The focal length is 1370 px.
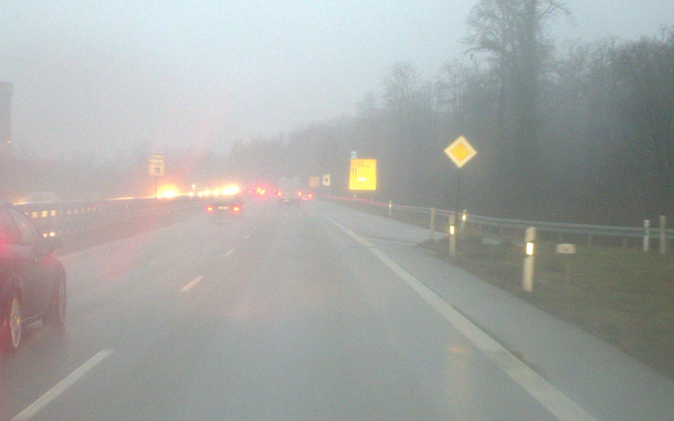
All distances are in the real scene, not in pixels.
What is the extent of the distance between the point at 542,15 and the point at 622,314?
16.5 meters

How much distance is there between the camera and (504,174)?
108ft

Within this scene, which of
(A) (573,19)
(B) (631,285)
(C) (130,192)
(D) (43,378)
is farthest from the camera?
(C) (130,192)

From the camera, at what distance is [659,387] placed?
10.8 m

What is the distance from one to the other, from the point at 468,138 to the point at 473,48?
215 centimetres

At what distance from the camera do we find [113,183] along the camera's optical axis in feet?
220

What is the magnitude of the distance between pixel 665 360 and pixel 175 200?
183ft

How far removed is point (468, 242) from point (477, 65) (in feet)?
13.9

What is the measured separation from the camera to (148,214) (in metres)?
67.4

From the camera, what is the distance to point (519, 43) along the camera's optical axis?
108 feet

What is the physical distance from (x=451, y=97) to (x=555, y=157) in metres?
2.87

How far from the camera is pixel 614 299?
2014 cm

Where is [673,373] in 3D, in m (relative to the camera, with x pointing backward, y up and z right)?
(-11.85, -1.40, 2.92)

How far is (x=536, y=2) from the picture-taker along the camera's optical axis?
32635 mm

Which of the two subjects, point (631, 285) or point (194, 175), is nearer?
point (631, 285)

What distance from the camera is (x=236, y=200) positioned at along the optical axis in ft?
208

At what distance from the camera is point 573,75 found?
32.7 meters

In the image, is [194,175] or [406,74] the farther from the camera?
[194,175]

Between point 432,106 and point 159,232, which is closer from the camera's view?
point 432,106

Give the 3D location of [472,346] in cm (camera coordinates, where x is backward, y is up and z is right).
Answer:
(-3317, -328, 329)

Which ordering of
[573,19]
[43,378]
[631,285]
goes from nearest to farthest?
[43,378]
[631,285]
[573,19]

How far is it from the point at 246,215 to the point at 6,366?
2080 inches

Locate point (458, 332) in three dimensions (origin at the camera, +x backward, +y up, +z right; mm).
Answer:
(-33233, -2951, 2968)
